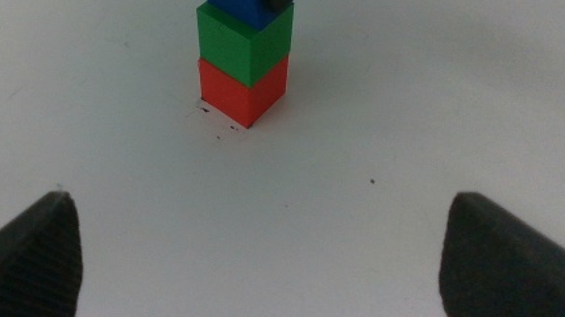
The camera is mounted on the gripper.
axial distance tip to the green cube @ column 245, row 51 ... 28.6 cm.
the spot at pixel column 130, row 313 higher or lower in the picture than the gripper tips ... Lower.
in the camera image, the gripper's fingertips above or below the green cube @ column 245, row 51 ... Below.
